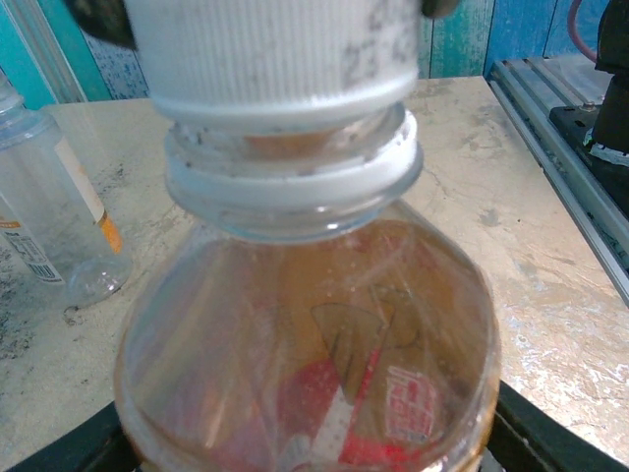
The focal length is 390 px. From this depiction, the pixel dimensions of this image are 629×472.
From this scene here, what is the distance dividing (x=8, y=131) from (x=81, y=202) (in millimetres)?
53

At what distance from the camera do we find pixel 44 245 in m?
0.233

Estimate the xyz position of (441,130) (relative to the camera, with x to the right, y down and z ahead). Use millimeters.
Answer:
(137, -116, 418)

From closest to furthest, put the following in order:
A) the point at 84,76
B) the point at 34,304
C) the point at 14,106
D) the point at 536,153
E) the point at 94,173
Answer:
the point at 14,106 < the point at 34,304 < the point at 536,153 < the point at 94,173 < the point at 84,76

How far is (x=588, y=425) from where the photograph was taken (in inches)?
6.85

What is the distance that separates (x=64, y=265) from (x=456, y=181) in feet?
1.015

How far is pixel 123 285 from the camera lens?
0.920 ft

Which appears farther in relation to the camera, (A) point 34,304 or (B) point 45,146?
(A) point 34,304

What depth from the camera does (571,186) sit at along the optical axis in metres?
0.335

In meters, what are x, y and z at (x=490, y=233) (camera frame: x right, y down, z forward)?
(0.128, -0.002, 0.281)

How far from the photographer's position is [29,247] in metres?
0.230

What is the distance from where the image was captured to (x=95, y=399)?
21.1 cm

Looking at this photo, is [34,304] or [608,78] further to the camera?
[608,78]

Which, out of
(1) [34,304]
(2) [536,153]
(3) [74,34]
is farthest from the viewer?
(3) [74,34]

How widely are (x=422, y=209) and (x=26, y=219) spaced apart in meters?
0.271

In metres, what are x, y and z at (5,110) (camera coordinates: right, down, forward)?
(-0.163, -0.066, 0.199)

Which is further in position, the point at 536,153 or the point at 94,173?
the point at 94,173

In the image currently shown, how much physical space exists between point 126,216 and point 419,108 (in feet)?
1.156

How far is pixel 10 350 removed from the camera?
0.244 m

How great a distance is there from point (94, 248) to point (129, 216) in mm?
103

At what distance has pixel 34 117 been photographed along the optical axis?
213 mm

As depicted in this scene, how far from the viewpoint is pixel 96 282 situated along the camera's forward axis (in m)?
0.264

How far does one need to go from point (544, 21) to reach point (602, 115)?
1.017 ft
